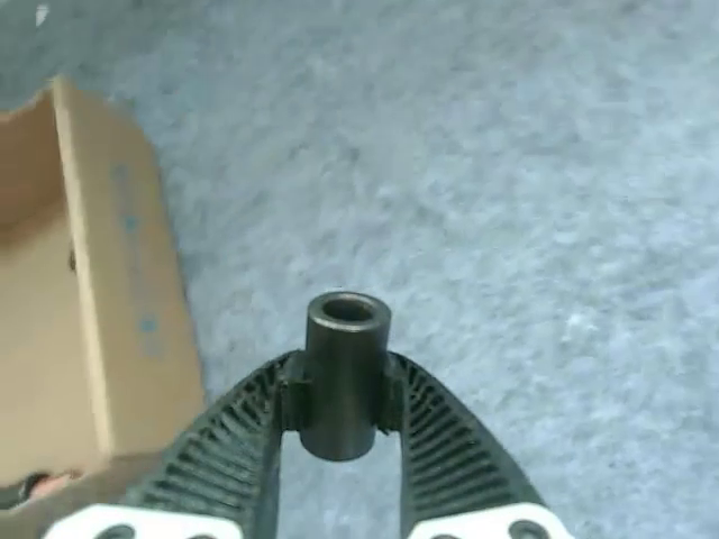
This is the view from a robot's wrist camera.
How far away does the black sleeve at (348, 327) sit from the point where this was shot? Reply in plain English.
The black sleeve at (348, 327) appears at a camera distance of 4.2 in.
The spot at (146, 210) is how far from the camera? Reply in plain English.
From the lens, the spot at (146, 210) is about 8.7 in away.
Can you tell how far the spot at (285, 420) is from the camera? Reply in plain English.
From the viewpoint of this photo, the spot at (285, 420) is 4.3 in away.
is the spot at (379, 334) further away than 8 in from cam
Answer yes or no.
no
please estimate depth for the spot at (151, 189)
Reply in plain English.
The spot at (151, 189) is at a depth of 9.1 in.
Distance of the spot at (319, 347) from the lens? Reply in plain English.
In camera coordinates, the spot at (319, 347) has a depth of 4.3 in.
How much is the distance from the black sleeve at (348, 327) to the spot at (556, 82)? Reply in plain English.
The straight-line distance between the black sleeve at (348, 327) and the spot at (556, 82) is 5.4 in.
